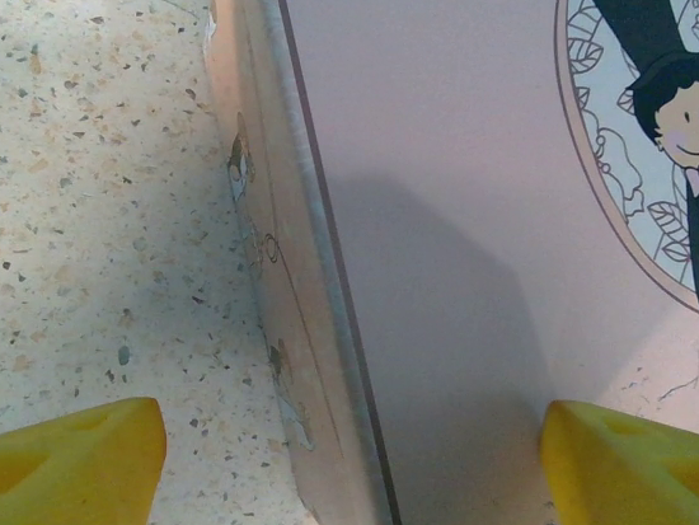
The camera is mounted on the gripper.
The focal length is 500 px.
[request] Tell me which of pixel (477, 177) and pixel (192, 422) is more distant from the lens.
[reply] pixel (192, 422)
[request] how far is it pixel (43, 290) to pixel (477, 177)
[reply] approximately 4.9 inches
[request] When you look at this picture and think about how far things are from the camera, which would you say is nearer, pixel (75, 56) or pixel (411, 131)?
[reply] pixel (411, 131)
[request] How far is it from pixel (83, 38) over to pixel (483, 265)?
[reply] approximately 5.6 inches
